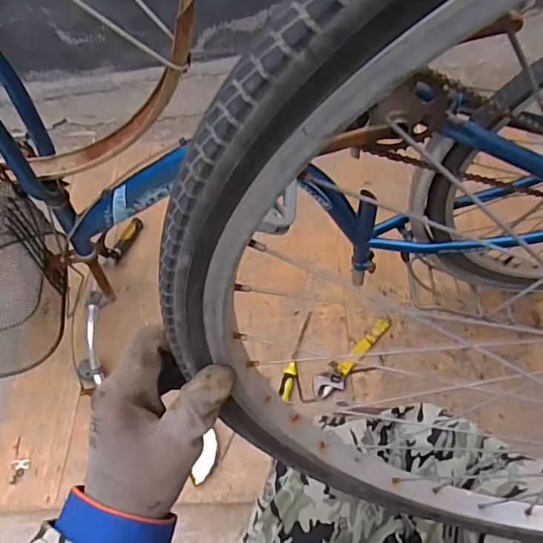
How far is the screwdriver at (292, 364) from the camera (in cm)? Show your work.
Edge pixels: (308, 312), (286, 401)
Real size across the view ≈ 20.2 cm
Size in the image = √((308 - 286)² + (401 - 312)²) = 92 px
Focal length ≈ 510 px
Distance from the camera = focal length · real size / size in the image = 510 · 20.2 / 92 = 112.0 cm
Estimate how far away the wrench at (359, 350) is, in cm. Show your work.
Edge pixels: (315, 395), (390, 324)
Real size across the view ≈ 22.2 cm
Size in the image = √((390 - 315)² + (395 - 324)²) = 103 px
Distance from the camera = focal length · real size / size in the image = 510 · 22.2 / 103 = 109.9 cm
